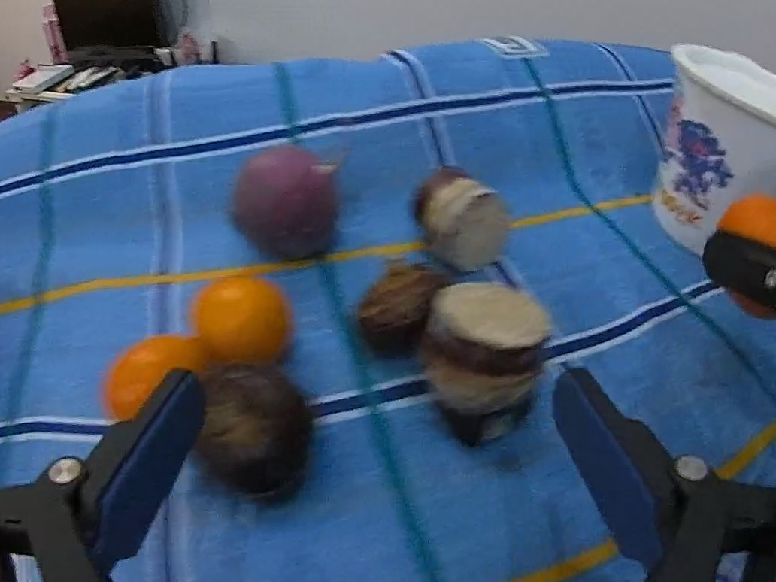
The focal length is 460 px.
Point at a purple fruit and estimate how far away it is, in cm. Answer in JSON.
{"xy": [285, 201], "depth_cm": 19.2}
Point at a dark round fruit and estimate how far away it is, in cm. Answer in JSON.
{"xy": [253, 427], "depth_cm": 12.6}
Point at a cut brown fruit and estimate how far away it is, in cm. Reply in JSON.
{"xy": [485, 341], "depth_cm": 12.8}
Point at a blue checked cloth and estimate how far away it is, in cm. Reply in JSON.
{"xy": [466, 522], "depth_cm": 12.2}
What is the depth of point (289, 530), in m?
0.122
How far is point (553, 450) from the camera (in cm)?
13.9
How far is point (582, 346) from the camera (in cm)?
17.1
